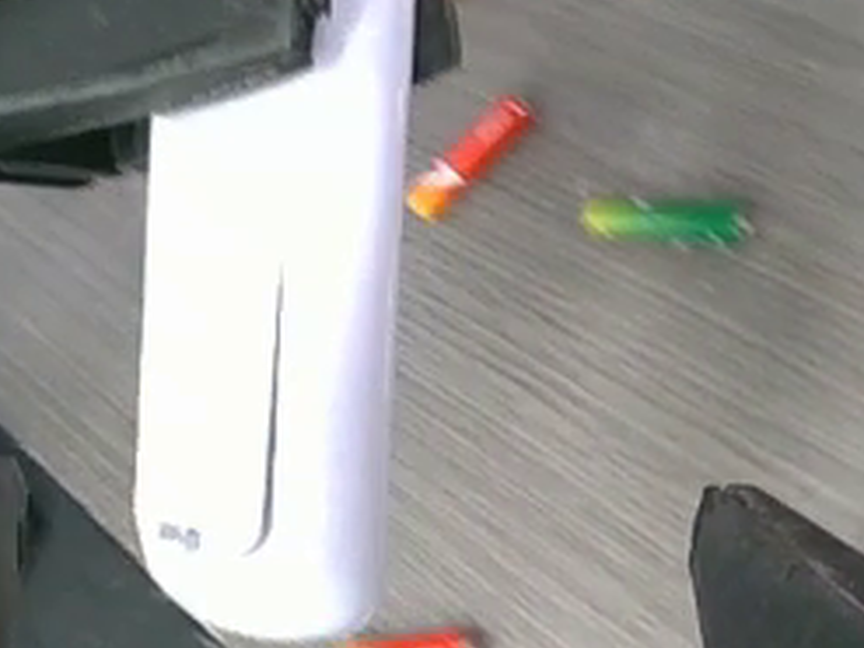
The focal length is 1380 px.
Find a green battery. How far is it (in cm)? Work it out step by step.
Position in the image: (610, 218)
Endpoints: (582, 217), (749, 224)
Span in pixels = √((749 - 582)² + (224 - 217)²) = 167 px
Physical span ≈ 4.3 cm
Depth = focal length · physical span / span in pixels = 1380 · 4.3 / 167 = 35.5 cm
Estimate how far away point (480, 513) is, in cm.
37.1
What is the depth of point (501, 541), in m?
0.365
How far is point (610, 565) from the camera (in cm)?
34.5
